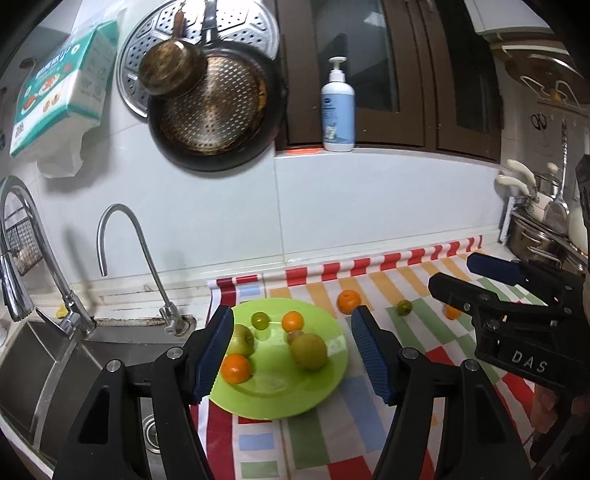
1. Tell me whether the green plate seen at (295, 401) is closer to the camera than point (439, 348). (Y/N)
Y
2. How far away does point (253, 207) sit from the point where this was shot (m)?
About 0.391 m.
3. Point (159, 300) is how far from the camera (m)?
The depth is 0.426 m.
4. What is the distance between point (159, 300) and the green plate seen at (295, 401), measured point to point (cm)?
roughly 36.2 cm
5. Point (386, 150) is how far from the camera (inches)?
The depth is 16.0 in.
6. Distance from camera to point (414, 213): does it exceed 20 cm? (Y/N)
Y
